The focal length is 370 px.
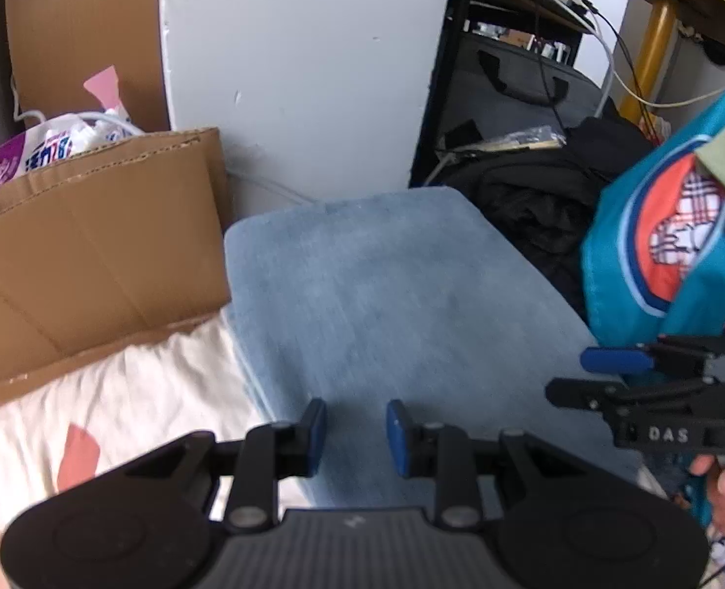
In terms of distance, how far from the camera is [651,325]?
0.852 feet

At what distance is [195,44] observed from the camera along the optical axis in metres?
0.213

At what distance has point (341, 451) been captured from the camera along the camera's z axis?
151 millimetres

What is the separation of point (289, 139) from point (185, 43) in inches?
5.36

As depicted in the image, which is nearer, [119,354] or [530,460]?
[530,460]

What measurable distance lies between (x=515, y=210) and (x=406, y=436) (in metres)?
0.333

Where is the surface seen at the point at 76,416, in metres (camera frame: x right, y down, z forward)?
(-0.286, 0.116, 0.264)

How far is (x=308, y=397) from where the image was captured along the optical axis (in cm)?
16.7

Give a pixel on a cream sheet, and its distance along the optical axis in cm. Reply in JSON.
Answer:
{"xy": [113, 410], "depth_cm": 27.7}

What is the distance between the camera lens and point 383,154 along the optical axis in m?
0.369

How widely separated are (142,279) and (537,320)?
0.349 metres

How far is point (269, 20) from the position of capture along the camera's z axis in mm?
223

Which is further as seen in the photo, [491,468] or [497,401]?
[497,401]

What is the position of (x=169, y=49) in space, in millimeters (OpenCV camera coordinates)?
(-147, -195, 206)

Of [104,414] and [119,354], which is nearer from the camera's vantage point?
[104,414]

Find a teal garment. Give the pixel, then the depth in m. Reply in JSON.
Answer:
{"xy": [653, 253], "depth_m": 0.238}

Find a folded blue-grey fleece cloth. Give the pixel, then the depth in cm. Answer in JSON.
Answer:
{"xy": [383, 297], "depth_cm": 21.7}

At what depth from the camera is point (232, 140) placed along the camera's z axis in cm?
28.9

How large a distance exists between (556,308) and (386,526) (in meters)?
0.256

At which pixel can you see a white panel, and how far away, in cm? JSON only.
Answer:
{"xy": [299, 76], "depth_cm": 27.3}

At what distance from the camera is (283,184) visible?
1.130 ft
